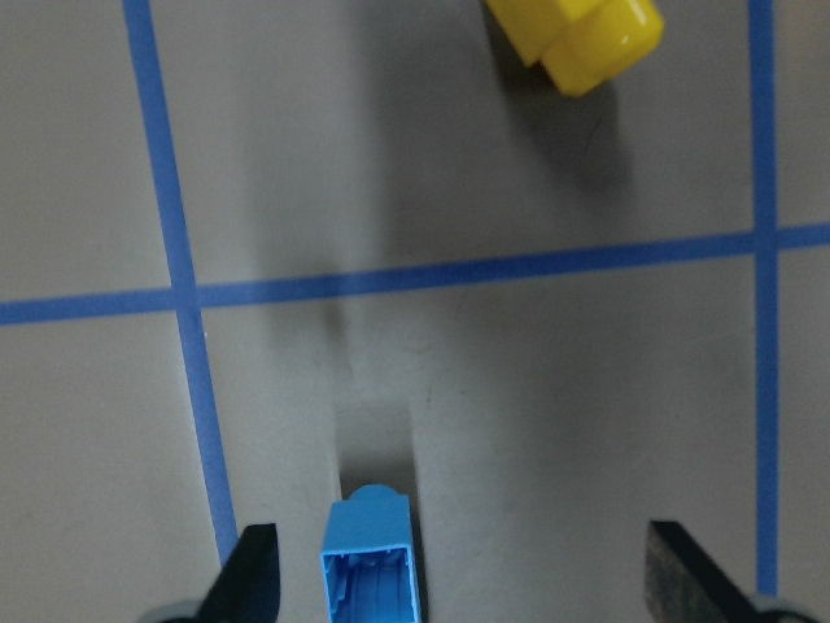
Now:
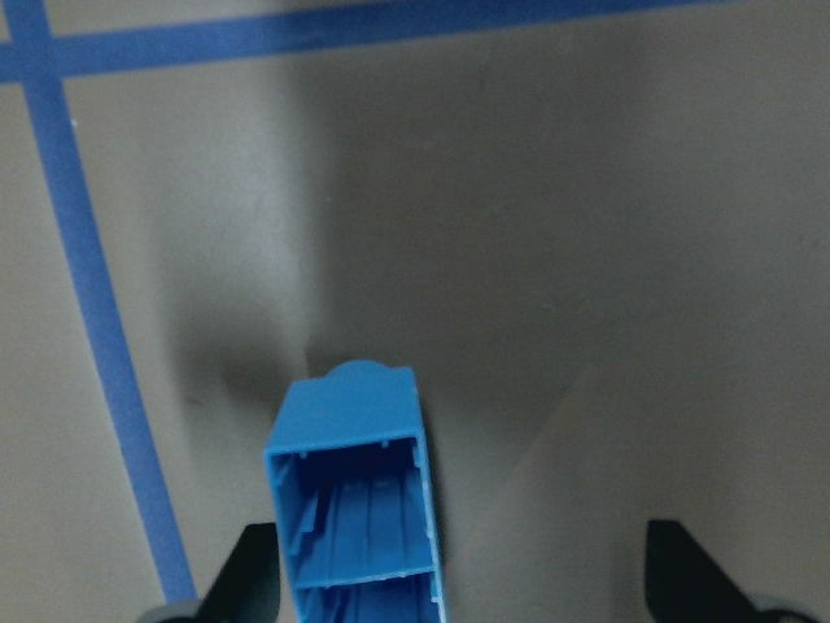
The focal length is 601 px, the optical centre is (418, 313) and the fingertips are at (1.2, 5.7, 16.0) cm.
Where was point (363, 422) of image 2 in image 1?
[374, 533]
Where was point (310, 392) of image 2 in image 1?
[344, 510]
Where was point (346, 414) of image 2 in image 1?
[364, 527]
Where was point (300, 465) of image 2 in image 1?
[339, 560]
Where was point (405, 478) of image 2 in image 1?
[400, 567]
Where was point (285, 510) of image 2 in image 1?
[329, 587]
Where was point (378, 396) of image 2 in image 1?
[384, 513]
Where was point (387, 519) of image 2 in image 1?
[388, 593]
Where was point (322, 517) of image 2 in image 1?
[349, 589]
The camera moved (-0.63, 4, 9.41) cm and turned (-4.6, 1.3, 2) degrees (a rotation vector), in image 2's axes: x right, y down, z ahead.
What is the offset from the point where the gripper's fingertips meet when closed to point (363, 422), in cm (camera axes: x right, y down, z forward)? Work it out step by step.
In image 1: (374, 533)
Lens distortion: small
Corrected for the turn = (374, 533) rotated by (4.6, -1.3, -2) degrees = (368, 482)
Parallax in y = 482 - 422 = 60 px
Pixels from centre = 482 - 313 = 169 px
Depth = (focal length × move down - pixels from centre × move ahead) / parallax = (601 × 4 - 169 × 9.41) / 60 = (2404 - 1590.29) / 60 = 813.71 / 60 = 13.6 cm
Right of the camera = (x - centre x) × depth / focal length = (363 - 418) × 13.6 / 601 = -1.2 cm
Down from the camera = (y - centre y) × depth / focal length = (422 - 313) × 13.6 / 601 = 2.5 cm
From the fingertips = (right, down, depth) - fingertips = (-1.2, 2.5, 13.6) - (1.2, 5.7, 16.0) = (-2.4, -3.2, -2.4) cm
Would closing now pinch that exact spot? no
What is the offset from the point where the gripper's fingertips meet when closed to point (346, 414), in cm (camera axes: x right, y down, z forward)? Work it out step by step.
In image 1: (364, 527)
Lens distortion: small
Corrected for the turn = (364, 527) rotated by (4.6, -1.3, -2) degrees = (358, 476)
Parallax in y = 476 - 414 = 62 px
Pixels from centre = 476 - 313 = 163 px
Depth = (focal length × move down - pixels from centre × move ahead) / parallax = (601 × 4 - 163 × 9.41) / 62 = (2404 - 1533.83) / 62 = 870.17 / 62 = 14.0 cm
Right of the camera = (x - centre x) × depth / focal length = (346 - 418) × 14.0 / 601 = -1.7 cm
Down from the camera = (y - centre y) × depth / focal length = (414 - 313) × 14.0 / 601 = 2.4 cm
From the fingertips = (right, down, depth) - fingertips = (-1.7, 2.4, 14.0) - (1.2, 5.7, 16.0) = (-2.9, -3.3, -2.0) cm
Would closing now pinch that exact spot? no
